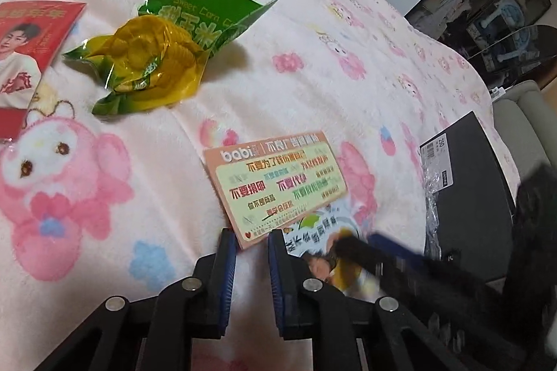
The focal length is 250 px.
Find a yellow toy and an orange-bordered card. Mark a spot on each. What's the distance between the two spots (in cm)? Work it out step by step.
Yellow toy: pixel (337, 257), depth ~ 14.4 cm
Orange-bordered card: pixel (275, 188), depth ~ 14.4 cm
Difference across the image ~ 6.0 cm
Depth difference = 14.4 - 14.4 = 0.0 cm
Straight-line distance = sqrt(difference across the image**2 + depth difference**2) = sqrt(6.0**2 + 0.0**2) = 6.0 cm
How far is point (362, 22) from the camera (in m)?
0.416
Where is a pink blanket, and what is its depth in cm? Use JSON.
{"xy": [291, 90], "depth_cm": 19.0}
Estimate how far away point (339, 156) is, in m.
0.184
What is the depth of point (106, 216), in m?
0.088
